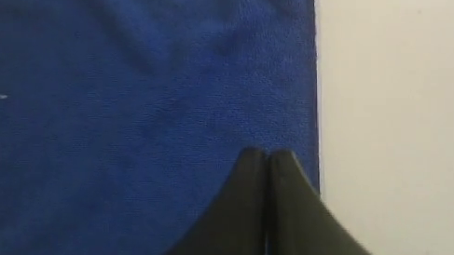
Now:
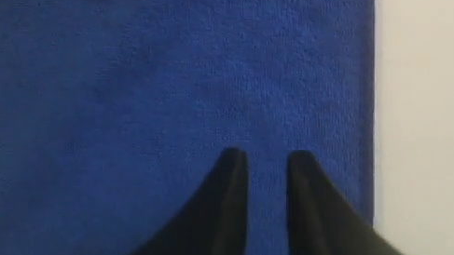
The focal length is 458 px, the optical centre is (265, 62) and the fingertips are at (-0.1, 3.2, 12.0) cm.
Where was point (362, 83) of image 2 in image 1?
[311, 124]
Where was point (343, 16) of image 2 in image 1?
[298, 83]
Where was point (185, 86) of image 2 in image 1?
[201, 126]
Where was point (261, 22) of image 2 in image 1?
[249, 87]
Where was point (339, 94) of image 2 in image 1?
[298, 130]
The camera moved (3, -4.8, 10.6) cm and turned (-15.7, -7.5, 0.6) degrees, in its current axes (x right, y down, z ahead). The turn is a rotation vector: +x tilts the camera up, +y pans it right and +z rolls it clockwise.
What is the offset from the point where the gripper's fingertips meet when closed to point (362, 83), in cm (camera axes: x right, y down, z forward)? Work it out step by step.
Same point in image 1: (311, 124)
Lens distortion: small
Without the rotation = (311, 124) rotated by (15.7, 7.5, -0.6) degrees = (373, -3)
Disparity in y = -3 − 83 = -86 px
Pixels from centre = -3 − 62 = -65 px
Depth = (focal length × move down − pixels from centre × move ahead) ÷ disparity = (458 × (-4.8) − (-65) × 10.6) ÷ (-86) = (-2198.4 − (-689)) ÷ (-86) = -1509.4 ÷ (-86) = 17.6 cm
Right of the camera = (x − centre x) × depth ÷ focal length = (362 − 265) × 17.6 ÷ 458 = 3.7 cm
Down from the camera = (y − centre y) × depth ÷ focal length = (83 − 62) × 17.6 ÷ 458 = 0.8 cm
From the fingertips = (right, down, depth) − fingertips = (3.7, 0.8, 17.6) − (-0.1, 3.2, 12.0) = (3.8, -2.4, 5.6) cm
Between the fingers? no
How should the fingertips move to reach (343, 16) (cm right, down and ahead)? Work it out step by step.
Same point in image 1: (298, 83)
Lens distortion: small
Without the rotation = (298, 83) rotated by (15.7, 7.5, -0.6) degrees = (361, -46)
Disparity in y = -46 − 16 = -62 px
Pixels from centre = -46 − 62 = -108 px
Depth = (focal length × move down − pixels from centre × move ahead) ÷ disparity = (458 × (-4.8) − (-108) × 10.6) ÷ (-62) = (-2198.4 − (-1144.8)) ÷ (-62) = -1053.6 ÷ (-62) = 17.0 cm
Right of the camera = (x − centre x) × depth ÷ focal length = (343 − 265) × 17.0 ÷ 458 = 2.9 cm
Down from the camera = (y − centre y) × depth ÷ focal length = (16 − 62) × 17.0 ÷ 458 = -1.7 cm
From the fingertips = (right, down, depth) − fingertips = (2.9, -1.7, 17.0) − (-0.1, 3.2, 12.0) = (3.0, -4.9, 5.0) cm
Between the fingers? no
